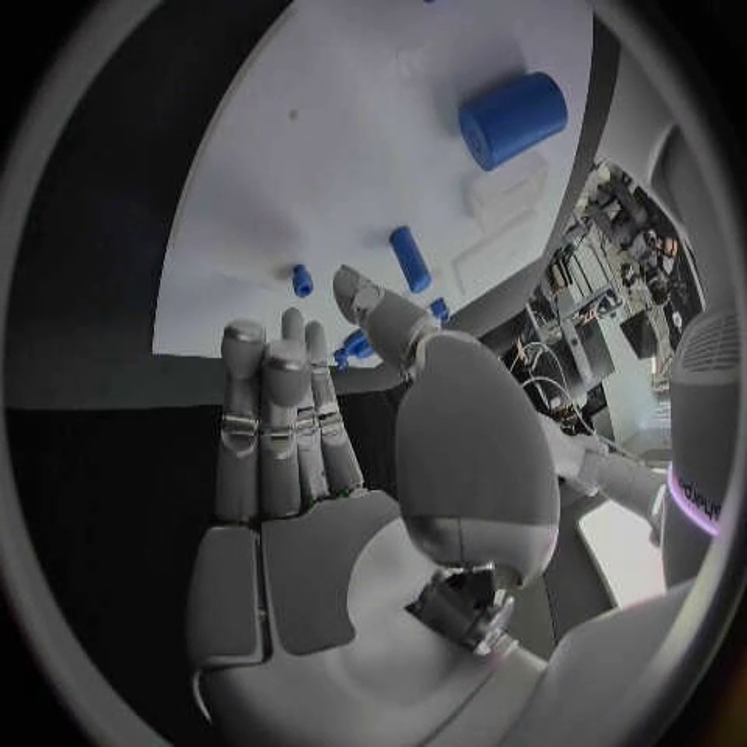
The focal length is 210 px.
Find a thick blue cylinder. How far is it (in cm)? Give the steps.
Position in the image: (411, 260)
Edges: (398, 230), (423, 288)
Size in the image = √((423 − 398)² + (288 − 230)²) = 63 px
True size ≈ 4.2 cm
Distance from the camera = focal length × true size ÷ size in the image = 210 × 4.2 ÷ 63 = 14.0 cm
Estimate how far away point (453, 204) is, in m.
0.142
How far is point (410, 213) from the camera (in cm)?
13.9
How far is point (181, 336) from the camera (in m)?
0.142
